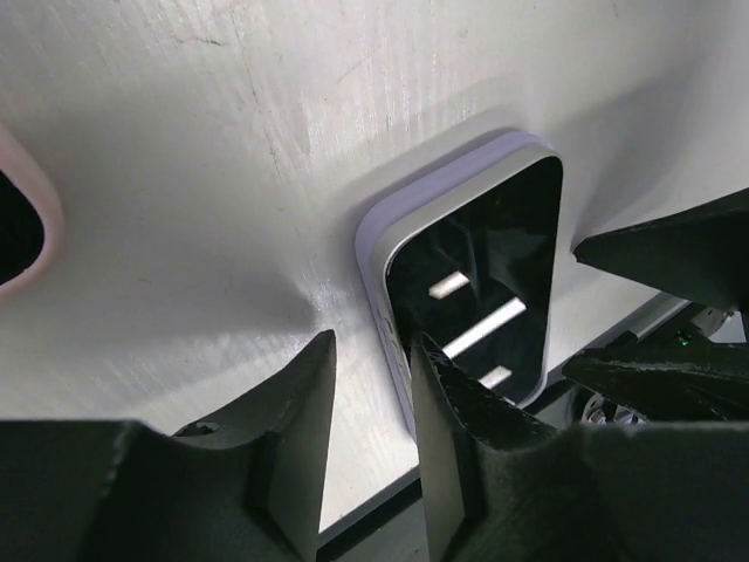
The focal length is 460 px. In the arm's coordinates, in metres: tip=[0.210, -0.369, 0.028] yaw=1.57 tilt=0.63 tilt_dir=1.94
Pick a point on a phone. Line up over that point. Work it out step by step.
Phone: at (457, 248)
Spot straight below the gripper: (352, 320)
Error right in the picture ≈ 0.026 m
Error up in the picture ≈ 0.030 m
Picture right, in the arm's axes = (cos(yaw), sin(yaw)) = (cos(1.57), sin(1.57)) = (0.001, 1.000)
Picture up, in the arm's axes = (-sin(yaw), cos(yaw)) = (-1.000, 0.001)
Move = error right × picture right + error up × picture up = 0.026 × (0.001, 1.000) + 0.030 × (-1.000, 0.001) = (-0.030, 0.026) m
Target = tip + move = (0.210, -0.369) + (-0.030, 0.026) = (0.180, -0.343) m
Length of the move = √((-0.030)² + 0.026²) = 0.040 m
Already lined up (within 0.02 m)? 0.040 ≥ 0.02, so no
